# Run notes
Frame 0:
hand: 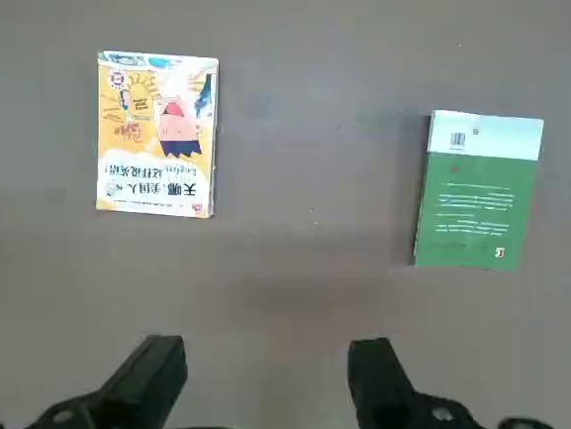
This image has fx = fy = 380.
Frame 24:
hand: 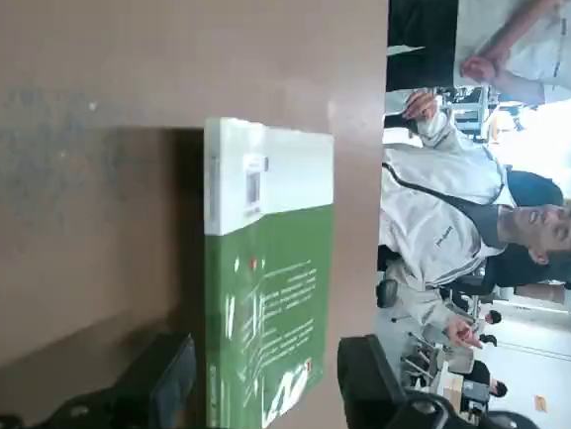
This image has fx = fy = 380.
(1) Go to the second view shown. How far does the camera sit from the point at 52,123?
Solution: It's 16.3 centimeters away.
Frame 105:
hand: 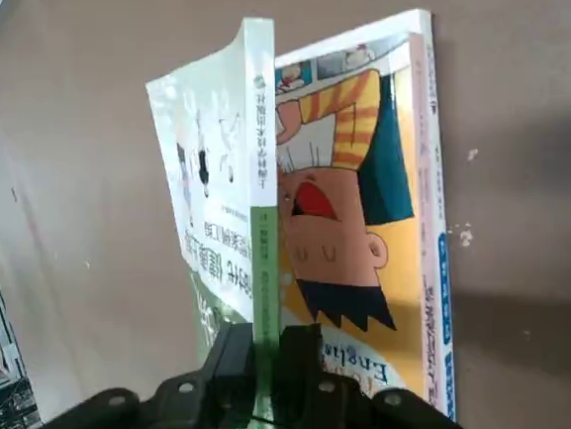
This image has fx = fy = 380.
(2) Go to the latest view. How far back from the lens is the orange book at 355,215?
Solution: The depth is 19.0 centimeters.
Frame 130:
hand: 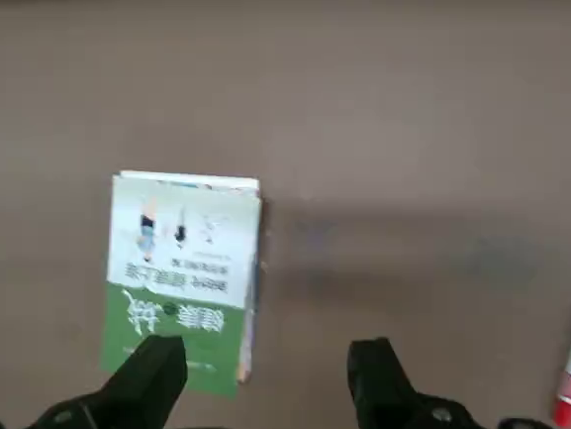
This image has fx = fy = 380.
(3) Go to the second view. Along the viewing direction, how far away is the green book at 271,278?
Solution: The green book at 271,278 sits about 28.5 centimeters away.
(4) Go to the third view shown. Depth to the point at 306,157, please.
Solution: Estimated at 20.3 centimeters.
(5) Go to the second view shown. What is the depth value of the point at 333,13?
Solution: Roughly 40.7 centimeters from the viewpoint.
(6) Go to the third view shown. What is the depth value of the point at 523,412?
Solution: Roughly 17.8 centimeters from the viewpoint.
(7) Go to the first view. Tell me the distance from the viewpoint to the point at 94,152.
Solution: That's 61.8 centimeters.
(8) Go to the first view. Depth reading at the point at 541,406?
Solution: Depth: 65.9 centimeters.
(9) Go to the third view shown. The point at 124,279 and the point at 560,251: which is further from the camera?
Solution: The more distant is the point at 124,279.
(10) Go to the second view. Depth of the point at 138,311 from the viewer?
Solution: Estimated at 20.8 centimeters.
